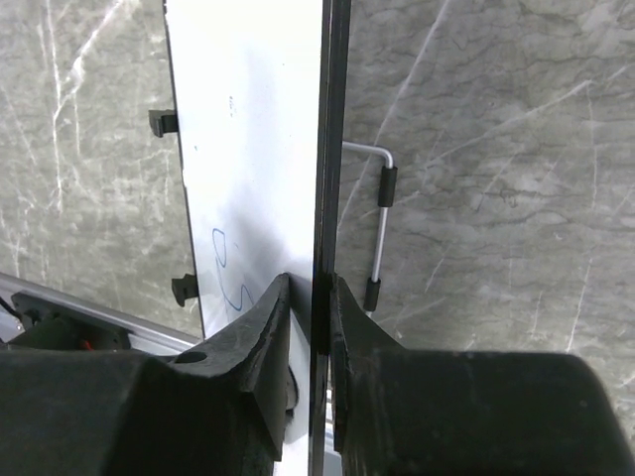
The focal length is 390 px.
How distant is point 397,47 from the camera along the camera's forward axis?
0.732 ft

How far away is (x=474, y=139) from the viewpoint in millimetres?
228

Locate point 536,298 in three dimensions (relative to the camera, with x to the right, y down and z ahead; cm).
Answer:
(13.8, 4.1, 25.3)

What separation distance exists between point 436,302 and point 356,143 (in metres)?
0.128

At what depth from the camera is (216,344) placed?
0.082 m

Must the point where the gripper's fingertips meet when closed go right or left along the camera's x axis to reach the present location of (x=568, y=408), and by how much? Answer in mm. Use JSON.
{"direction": "right", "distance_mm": 25}

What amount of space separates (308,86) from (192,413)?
0.099 m

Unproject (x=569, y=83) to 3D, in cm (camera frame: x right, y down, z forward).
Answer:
(12.6, -7.9, 19.9)

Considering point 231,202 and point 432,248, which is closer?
point 231,202

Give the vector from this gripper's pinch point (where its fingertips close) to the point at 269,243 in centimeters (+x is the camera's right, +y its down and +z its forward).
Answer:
(-1.8, -1.5, 1.7)

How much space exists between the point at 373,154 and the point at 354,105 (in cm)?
3.3

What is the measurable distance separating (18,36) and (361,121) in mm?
315

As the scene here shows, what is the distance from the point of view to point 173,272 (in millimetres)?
382

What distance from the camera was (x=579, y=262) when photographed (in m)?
0.233

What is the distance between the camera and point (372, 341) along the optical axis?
0.083 metres

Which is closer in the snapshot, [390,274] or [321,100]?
[321,100]

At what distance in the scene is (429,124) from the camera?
234mm

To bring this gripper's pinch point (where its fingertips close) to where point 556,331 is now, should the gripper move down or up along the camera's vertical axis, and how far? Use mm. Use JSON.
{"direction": "down", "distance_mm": 45}

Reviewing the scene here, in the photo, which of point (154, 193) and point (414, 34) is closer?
point (414, 34)

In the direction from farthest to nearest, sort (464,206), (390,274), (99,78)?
(99,78) → (390,274) → (464,206)

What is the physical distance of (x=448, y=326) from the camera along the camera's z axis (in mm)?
287

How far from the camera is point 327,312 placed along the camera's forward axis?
0.144m

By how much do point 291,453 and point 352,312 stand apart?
113 mm

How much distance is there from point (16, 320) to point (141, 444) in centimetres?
67.4

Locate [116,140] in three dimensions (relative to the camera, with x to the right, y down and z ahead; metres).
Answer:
(-0.183, -0.084, 0.339)

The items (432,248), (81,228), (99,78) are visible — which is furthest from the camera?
(81,228)

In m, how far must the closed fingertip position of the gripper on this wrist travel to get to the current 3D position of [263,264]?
0.036
